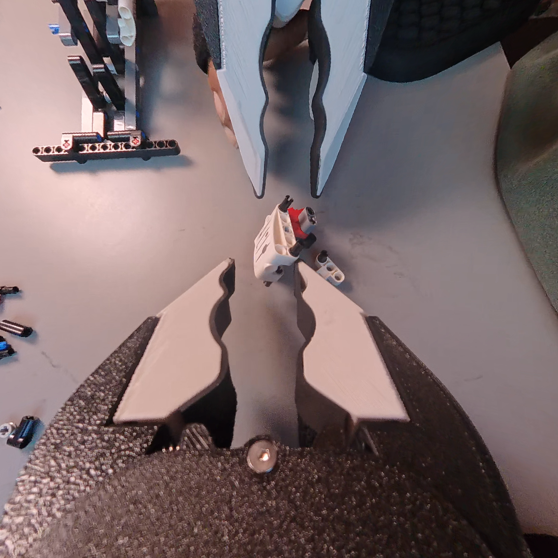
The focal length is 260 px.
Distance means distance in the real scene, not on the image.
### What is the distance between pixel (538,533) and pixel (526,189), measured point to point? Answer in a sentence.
From pixel (538,533) to pixel (526,189) it is 202 millimeters.

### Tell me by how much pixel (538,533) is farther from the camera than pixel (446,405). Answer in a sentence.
From the camera, pixel (538,533) is more distant than pixel (446,405) by 71 millimeters.

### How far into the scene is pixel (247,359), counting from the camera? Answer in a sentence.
The estimated depth of pixel (247,359) from the camera is 160 millimeters.

